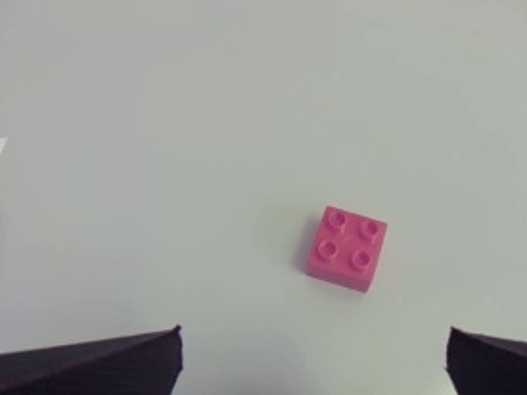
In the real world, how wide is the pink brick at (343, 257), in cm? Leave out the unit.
3.0
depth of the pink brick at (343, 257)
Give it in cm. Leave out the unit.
20.3
